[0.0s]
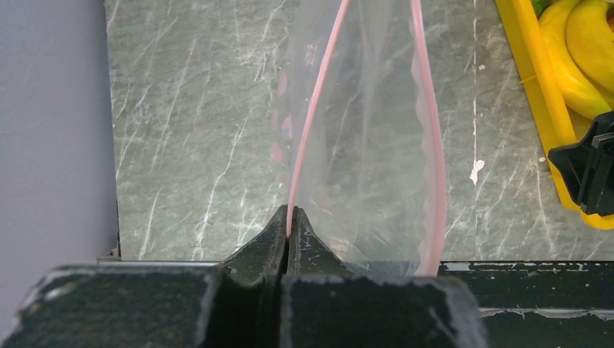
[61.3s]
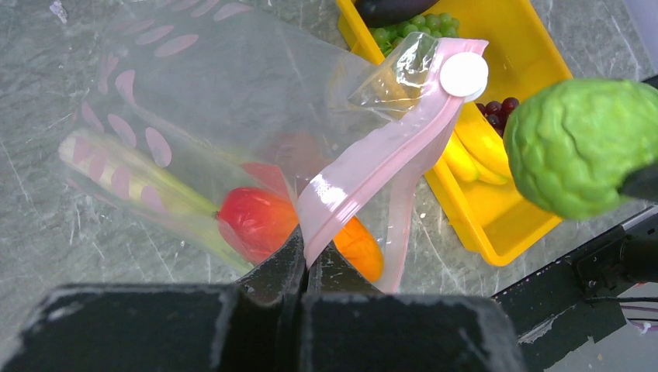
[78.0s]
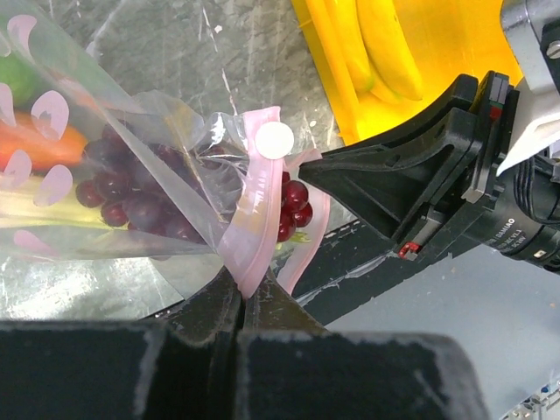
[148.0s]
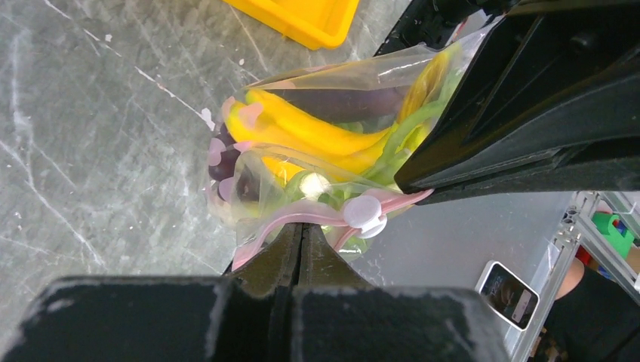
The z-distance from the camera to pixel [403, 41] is 0.48 meters.
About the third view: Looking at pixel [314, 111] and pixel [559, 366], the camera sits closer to pixel [314, 111].
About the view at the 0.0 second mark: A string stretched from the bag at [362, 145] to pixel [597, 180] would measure 0.24 meters.
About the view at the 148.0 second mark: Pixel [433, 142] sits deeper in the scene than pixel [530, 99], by 0.03 meters.
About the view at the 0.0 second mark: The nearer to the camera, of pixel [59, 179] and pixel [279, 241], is pixel [279, 241].
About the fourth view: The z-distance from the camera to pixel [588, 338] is 0.81 meters.
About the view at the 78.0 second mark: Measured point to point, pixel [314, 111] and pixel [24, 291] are 0.35 meters apart.
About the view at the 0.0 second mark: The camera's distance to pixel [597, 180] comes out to 0.27 meters.
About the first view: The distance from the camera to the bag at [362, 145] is 0.43 meters.
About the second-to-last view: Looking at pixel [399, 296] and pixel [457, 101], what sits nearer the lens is pixel [457, 101].
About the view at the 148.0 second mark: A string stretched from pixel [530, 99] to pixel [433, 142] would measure 0.04 meters.
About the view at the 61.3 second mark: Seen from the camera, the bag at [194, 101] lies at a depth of 0.38 meters.
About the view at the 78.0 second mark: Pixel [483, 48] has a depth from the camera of 0.48 meters.
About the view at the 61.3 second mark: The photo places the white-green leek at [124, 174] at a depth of 0.34 meters.
